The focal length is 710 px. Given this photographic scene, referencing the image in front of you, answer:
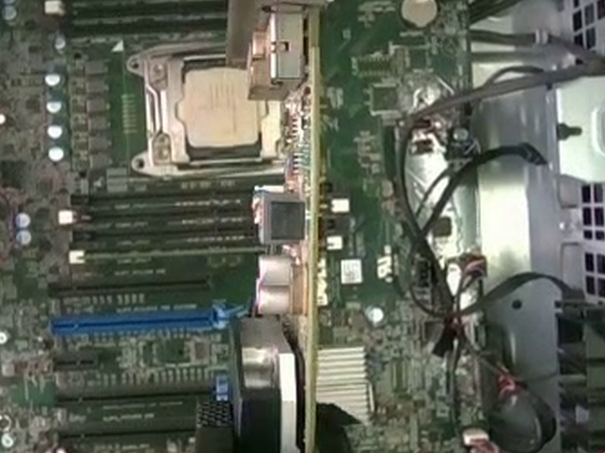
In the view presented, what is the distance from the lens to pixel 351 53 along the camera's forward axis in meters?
0.40

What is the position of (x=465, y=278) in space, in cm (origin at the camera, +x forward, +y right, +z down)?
(40.4, 8.9, 2.9)

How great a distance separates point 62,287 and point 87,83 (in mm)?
115

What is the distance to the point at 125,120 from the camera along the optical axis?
1.275ft

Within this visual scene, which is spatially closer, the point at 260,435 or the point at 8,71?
the point at 260,435

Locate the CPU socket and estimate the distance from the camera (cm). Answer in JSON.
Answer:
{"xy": [204, 109], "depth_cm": 38.7}

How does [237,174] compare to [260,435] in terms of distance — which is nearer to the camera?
[260,435]

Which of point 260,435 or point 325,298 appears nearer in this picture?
point 260,435

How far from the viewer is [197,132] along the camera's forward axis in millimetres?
387

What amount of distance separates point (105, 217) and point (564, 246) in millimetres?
268

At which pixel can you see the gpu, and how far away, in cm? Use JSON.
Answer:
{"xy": [289, 289], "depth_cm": 14.7}

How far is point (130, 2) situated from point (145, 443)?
247mm

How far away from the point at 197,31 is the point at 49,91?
0.292 feet

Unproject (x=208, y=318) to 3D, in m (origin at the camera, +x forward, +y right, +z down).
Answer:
(0.392, -0.052, 0.051)

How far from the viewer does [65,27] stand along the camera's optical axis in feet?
1.25

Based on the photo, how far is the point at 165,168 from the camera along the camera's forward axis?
1.283 feet

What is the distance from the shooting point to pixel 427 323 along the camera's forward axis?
0.41m

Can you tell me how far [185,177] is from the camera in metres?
0.39

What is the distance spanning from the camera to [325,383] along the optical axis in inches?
15.79
